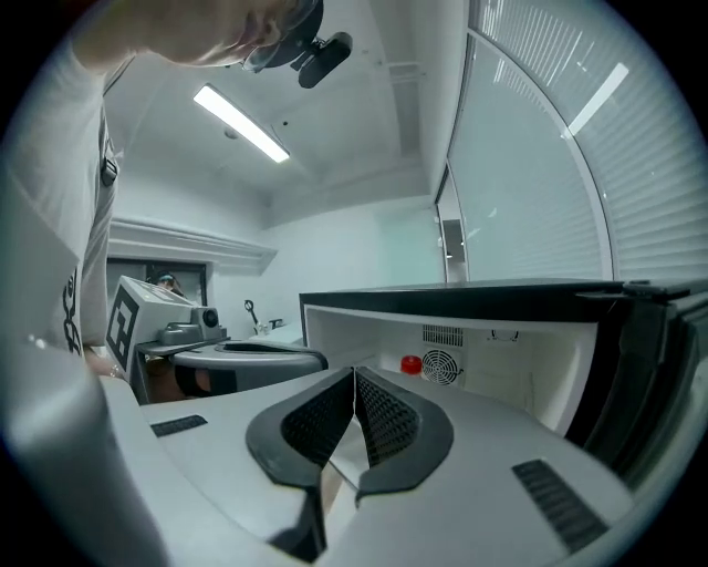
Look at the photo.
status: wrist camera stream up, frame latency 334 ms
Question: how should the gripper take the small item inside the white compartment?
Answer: approach slowly, grip gently from the sides

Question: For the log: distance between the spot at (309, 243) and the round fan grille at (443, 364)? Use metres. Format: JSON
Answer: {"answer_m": 2.5}

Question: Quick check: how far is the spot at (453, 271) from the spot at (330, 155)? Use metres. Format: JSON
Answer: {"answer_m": 2.5}

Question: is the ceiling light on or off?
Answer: on

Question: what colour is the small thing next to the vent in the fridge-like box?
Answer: It's red.

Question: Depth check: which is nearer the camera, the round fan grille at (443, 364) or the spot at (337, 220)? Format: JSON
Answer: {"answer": "round fan grille at (443, 364)"}

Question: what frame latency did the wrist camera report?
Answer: 334 ms

